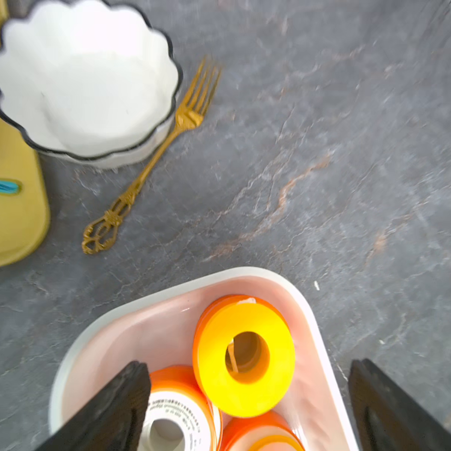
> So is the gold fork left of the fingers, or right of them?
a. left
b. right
a. left
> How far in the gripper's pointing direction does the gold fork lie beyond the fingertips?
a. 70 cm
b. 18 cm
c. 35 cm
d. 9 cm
b. 18 cm
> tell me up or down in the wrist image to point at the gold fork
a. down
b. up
b. up
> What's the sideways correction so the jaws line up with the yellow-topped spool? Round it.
Left 2 cm
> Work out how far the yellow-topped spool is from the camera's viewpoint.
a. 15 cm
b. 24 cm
a. 15 cm
